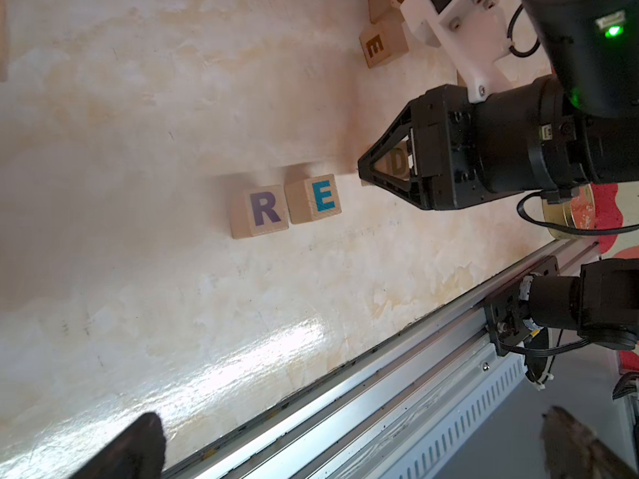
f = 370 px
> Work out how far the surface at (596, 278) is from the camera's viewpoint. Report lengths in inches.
16.2 in
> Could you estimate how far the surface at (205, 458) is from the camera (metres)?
0.248 m
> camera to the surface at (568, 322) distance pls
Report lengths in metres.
0.434 m
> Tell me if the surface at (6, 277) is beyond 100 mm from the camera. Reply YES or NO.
YES
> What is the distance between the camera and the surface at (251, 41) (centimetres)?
27.8 cm
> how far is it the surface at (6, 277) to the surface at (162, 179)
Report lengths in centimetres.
8.8 cm
